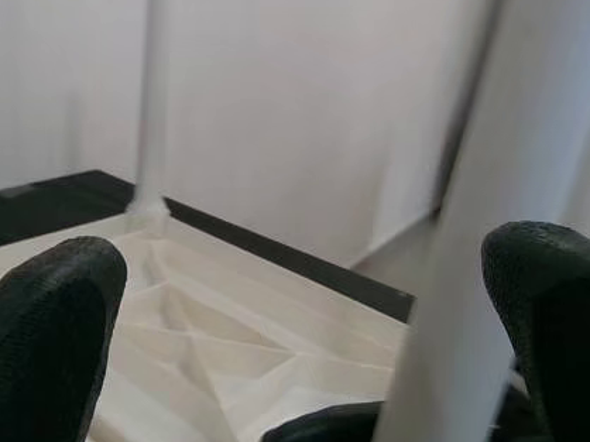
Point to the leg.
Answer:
[528,174]

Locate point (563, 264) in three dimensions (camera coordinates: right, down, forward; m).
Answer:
(0.038, 0.006, 0.083)

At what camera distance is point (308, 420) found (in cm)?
21.3

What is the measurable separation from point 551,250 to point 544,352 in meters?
0.01

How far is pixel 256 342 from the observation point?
52.6cm

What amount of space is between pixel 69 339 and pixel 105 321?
0.041 feet

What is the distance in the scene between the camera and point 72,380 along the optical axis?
0.08m

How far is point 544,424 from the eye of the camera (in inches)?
3.38

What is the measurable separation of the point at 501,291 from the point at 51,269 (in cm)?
7.0

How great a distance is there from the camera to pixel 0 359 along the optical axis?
65 millimetres

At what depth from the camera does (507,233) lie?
0.322 ft

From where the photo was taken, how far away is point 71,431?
76 millimetres

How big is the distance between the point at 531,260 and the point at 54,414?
7.1 cm

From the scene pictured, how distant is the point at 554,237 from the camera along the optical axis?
90 mm

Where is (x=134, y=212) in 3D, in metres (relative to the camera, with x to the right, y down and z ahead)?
(-0.194, -0.011, 0.689)
